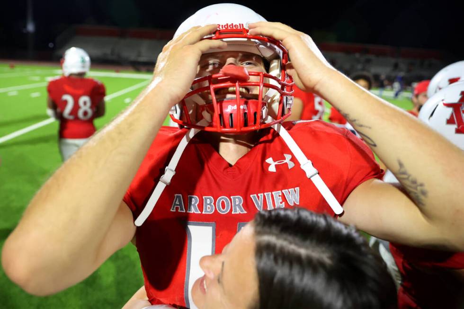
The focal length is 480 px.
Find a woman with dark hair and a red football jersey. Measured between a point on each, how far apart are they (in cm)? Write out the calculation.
Woman with dark hair: pixel (293, 267), depth ≈ 78.5 cm
Red football jersey: pixel (231, 196), depth ≈ 112.9 cm
Difference across the image ≈ 13.2 cm
Depth difference = 112.9 - 78.5 = 34.4 cm
Distance = √(difference across the image² + depth difference²) = √(13.2² + 34.4²) = 36.8 cm
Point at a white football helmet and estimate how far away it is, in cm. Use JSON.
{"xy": [236, 77], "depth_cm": 111.5}
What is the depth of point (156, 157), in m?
1.153
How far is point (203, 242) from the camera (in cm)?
110.7
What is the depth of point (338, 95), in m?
1.044
